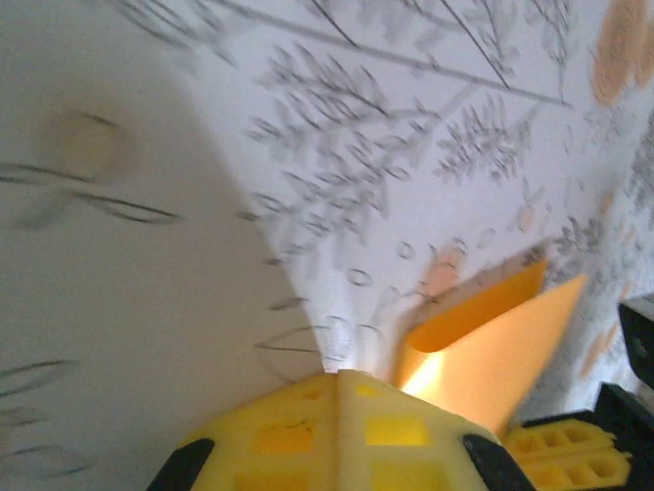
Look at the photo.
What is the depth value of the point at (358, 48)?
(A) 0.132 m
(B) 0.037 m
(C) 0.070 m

(C)

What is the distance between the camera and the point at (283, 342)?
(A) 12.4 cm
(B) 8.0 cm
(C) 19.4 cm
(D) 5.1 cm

(B)

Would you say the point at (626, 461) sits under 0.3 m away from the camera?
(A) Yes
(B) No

(A)

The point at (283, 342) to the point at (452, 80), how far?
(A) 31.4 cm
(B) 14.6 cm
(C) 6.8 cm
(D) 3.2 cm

(C)

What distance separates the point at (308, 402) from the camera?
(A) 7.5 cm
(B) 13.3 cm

(A)

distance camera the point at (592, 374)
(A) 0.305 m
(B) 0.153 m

(A)

